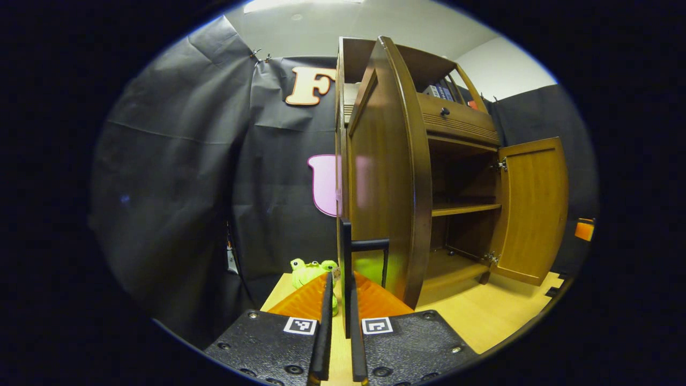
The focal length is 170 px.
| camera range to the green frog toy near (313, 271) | 17 in |
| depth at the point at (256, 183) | 24 in |
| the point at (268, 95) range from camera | 25 in |
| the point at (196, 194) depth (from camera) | 15 in |
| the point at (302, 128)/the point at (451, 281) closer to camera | The point at (451, 281) |
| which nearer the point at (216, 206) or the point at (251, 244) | The point at (216, 206) |
